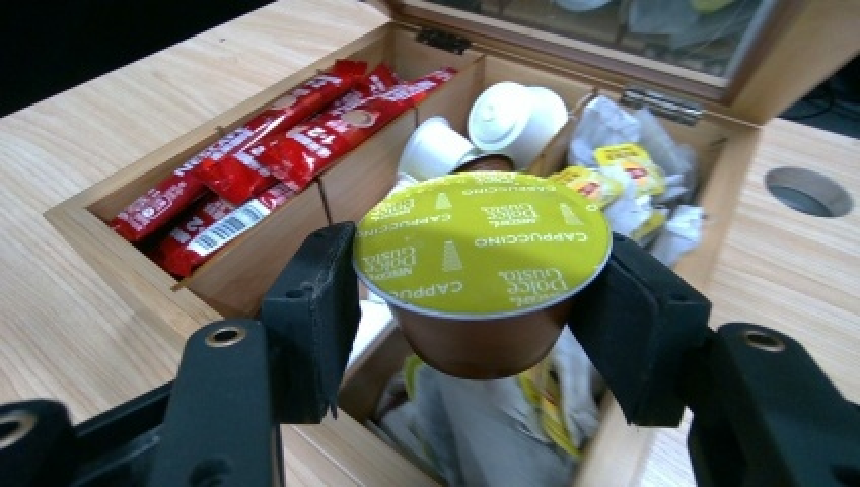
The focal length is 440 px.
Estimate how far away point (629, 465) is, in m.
0.11
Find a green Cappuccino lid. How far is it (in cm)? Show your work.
Pixel: (485, 244)
Edge pixels: (355, 245), (609, 245)
Apparent size = 609 - 355 = 254 px
True size ~ 4.7 cm
Depth = focal length * true size / apparent size = 440 * 4.7 / 254 = 8.1 cm
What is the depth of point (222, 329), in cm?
6.2
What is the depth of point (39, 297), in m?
0.24
